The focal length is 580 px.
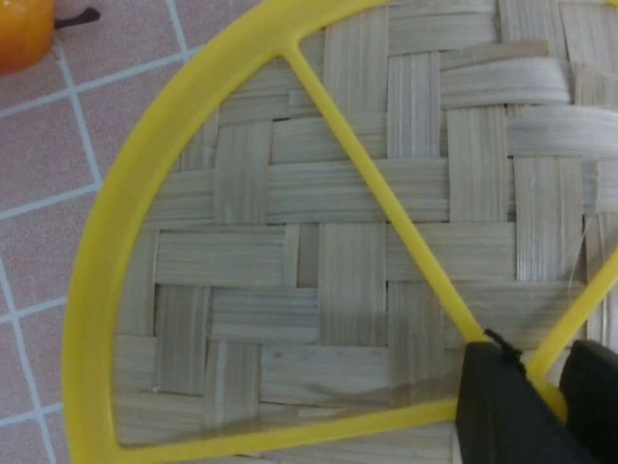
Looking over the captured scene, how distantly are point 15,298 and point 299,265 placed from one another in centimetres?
15.9

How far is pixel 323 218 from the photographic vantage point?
0.137 meters

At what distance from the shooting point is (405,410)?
0.129 meters

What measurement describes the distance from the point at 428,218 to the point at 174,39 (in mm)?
153

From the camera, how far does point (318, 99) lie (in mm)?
142

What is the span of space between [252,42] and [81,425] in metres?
0.107

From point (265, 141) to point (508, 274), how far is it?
0.212 feet

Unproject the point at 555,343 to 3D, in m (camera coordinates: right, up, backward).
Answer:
(0.052, -0.024, -0.124)

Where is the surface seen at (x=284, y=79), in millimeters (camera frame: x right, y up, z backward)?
(-6, 38, -146)

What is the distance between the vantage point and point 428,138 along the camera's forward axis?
137 millimetres

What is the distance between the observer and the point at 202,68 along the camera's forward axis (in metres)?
0.147

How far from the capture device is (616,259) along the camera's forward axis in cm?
12.8

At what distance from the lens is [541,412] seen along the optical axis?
0.298ft

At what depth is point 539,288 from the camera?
127 mm

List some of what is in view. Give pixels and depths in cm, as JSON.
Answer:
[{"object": "spokes", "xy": [380, 186], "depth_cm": 13.5}]
